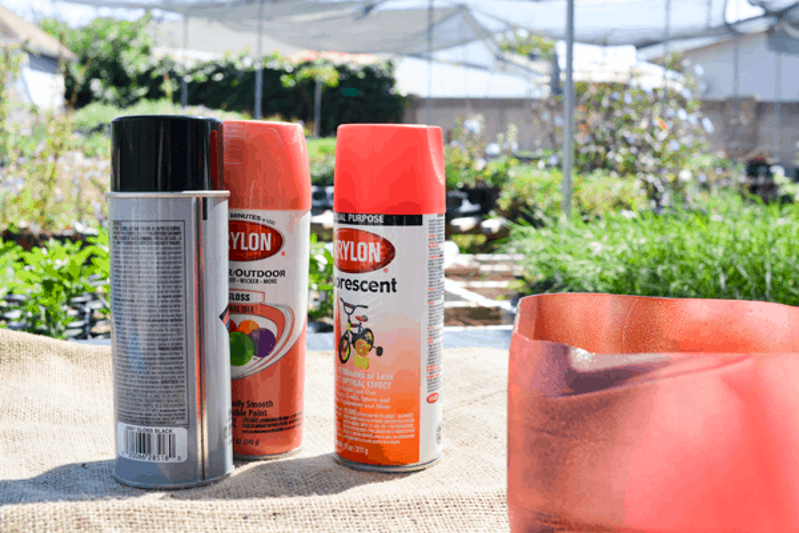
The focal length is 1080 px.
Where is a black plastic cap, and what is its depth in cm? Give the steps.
Location: (165, 153)
Opposite edges: (111, 153), (221, 153)
Span in the image = 221 - 111 = 110 px
True span ≈ 5.9 cm
Distance = focal length × true span / span in the image = 1080 × 5.9 / 110 = 57.9 cm
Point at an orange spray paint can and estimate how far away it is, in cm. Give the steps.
Location: (389, 295)
Opposite edges: (389, 124), (389, 471)
Span in the image = 471 - 124 = 347 px
True span ≈ 20.0 cm
Distance = focal length × true span / span in the image = 1080 × 20.0 / 347 = 62.2 cm
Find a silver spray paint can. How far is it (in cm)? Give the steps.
Location: (169, 303)
Opposite edges: (164, 116), (172, 487)
Span in the image = √((172 - 164)² + (487 - 116)²) = 371 px
True span ≈ 20.0 cm
Distance = focal length × true span / span in the image = 1080 × 20.0 / 371 = 58.2 cm
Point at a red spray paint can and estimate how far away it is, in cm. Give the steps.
Location: (266, 284)
Opposite edges: (266, 124), (269, 457)
Span in the image = √((269 - 266)² + (457 - 124)²) = 333 px
True span ≈ 19.8 cm
Distance = focal length × true span / span in the image = 1080 × 19.8 / 333 = 64.2 cm
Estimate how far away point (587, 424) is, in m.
0.429
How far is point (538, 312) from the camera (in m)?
0.500
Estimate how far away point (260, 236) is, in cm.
63.1
